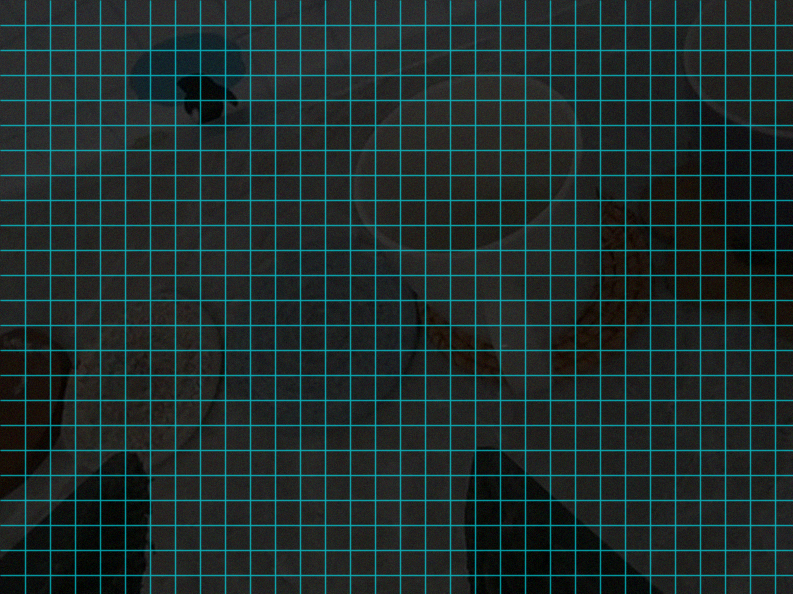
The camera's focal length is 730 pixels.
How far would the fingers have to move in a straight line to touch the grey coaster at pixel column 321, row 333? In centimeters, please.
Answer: 27.3 cm
